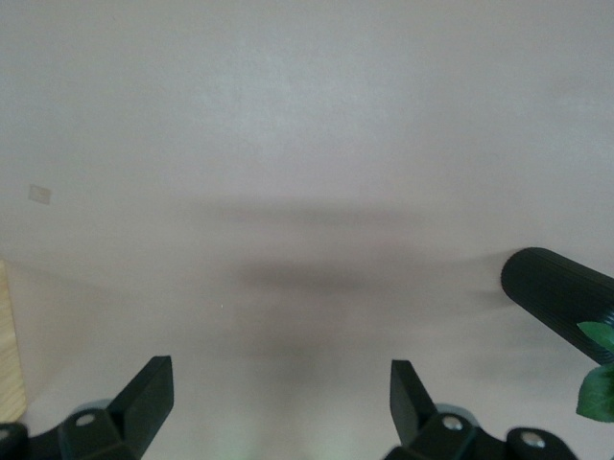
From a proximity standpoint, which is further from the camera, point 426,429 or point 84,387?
point 84,387

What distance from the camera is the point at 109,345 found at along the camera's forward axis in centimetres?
57.6

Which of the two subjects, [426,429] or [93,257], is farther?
[93,257]

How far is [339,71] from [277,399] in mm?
513

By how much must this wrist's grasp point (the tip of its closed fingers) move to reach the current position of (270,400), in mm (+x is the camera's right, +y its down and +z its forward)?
(-54, 218, 445)

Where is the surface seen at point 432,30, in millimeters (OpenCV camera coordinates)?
(164, -269, 491)

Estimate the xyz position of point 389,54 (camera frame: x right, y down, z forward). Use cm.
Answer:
(10.7, -23.8, 49.5)

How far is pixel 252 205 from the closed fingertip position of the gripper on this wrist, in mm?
390

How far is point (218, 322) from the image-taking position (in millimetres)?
574

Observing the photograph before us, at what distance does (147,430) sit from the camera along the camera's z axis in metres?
0.13

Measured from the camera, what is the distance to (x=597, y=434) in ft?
2.13

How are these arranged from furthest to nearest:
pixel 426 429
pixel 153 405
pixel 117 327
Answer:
1. pixel 117 327
2. pixel 153 405
3. pixel 426 429

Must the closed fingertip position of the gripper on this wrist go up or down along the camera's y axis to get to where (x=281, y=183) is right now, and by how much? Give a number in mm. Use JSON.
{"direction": "up", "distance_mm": 128}

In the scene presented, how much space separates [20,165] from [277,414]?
0.54m

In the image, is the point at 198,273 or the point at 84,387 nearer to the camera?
the point at 198,273

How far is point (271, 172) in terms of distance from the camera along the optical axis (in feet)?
1.72

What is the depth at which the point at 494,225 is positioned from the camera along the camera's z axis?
55.6 centimetres

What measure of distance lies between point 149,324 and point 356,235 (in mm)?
346

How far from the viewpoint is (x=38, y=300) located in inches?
21.84

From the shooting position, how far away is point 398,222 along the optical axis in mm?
549

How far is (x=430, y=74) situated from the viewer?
50.3 centimetres

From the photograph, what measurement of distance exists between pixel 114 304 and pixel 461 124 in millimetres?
575

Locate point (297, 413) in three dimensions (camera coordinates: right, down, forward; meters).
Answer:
(-0.019, 0.304, 0.617)

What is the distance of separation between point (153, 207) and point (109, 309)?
0.18m

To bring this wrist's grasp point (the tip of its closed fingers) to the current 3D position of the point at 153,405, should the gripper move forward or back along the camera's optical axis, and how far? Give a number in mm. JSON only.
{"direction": "back", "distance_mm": 30}

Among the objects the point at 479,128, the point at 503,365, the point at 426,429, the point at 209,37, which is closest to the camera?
the point at 426,429

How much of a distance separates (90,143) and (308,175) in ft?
1.00
